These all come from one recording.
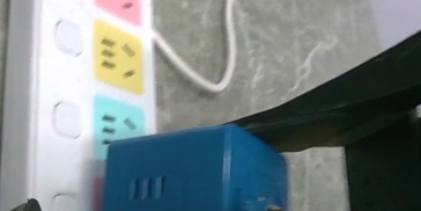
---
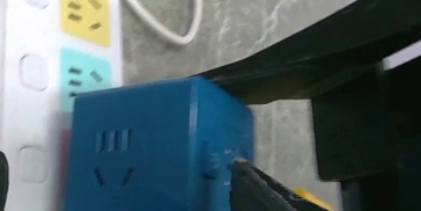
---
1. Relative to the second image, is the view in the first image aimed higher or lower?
higher
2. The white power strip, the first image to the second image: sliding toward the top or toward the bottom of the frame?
toward the top
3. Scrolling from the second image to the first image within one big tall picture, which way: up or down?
up
